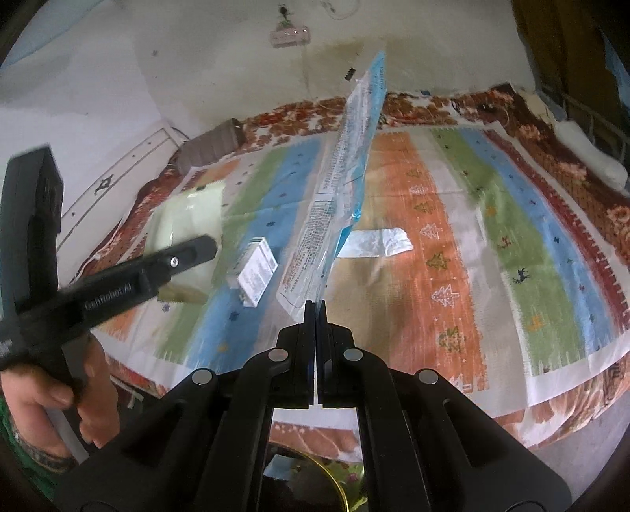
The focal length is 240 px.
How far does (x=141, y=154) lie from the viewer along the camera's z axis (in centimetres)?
105.4

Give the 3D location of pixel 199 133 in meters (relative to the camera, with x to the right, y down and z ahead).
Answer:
(-0.703, -0.723, 1.267)

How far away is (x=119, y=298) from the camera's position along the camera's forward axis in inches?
3.15

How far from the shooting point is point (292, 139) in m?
0.886

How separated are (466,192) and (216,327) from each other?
0.564 m

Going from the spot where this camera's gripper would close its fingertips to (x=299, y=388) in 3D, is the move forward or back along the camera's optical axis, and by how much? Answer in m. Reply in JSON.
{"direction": "back", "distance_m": 0.062}

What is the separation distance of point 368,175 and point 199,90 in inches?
45.81

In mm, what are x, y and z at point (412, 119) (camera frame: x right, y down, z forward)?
(383, -498, 774)

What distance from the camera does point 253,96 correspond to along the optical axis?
105.7 centimetres

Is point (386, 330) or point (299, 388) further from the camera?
point (386, 330)

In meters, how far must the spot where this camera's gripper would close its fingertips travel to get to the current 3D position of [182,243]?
0.094

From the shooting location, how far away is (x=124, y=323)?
1.395 ft

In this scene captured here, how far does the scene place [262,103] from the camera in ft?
3.563

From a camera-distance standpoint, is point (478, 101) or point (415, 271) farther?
point (478, 101)

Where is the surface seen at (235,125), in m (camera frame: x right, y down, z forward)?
(-0.398, -0.637, 1.091)

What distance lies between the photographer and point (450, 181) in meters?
0.480

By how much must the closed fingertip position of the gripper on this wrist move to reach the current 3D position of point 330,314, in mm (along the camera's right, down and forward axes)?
(25, 56, 209)

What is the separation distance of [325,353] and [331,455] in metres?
0.268

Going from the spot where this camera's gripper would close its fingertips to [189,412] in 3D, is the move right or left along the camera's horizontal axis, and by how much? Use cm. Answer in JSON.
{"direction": "left", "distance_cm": 3.5}

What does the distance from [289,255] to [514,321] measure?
0.394m

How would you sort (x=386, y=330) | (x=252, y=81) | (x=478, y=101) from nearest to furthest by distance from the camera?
(x=386, y=330), (x=478, y=101), (x=252, y=81)

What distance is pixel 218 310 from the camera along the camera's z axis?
397 millimetres

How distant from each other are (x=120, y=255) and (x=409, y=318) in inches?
35.33

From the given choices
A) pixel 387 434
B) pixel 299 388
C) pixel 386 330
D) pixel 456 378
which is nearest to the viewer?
pixel 387 434

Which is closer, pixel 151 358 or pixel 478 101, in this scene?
pixel 151 358

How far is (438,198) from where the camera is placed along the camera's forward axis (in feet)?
1.480

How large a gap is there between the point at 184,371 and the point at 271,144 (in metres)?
0.874
